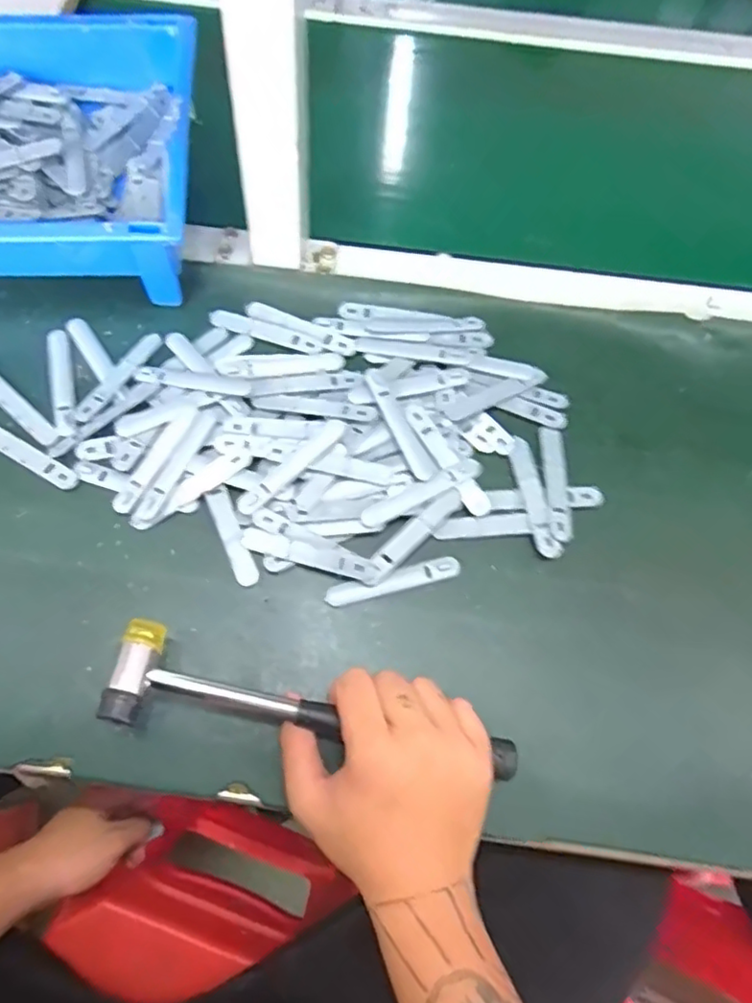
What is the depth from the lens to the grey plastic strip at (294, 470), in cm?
44.3
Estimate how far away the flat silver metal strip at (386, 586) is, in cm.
42.8
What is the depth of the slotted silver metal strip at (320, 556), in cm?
42.7
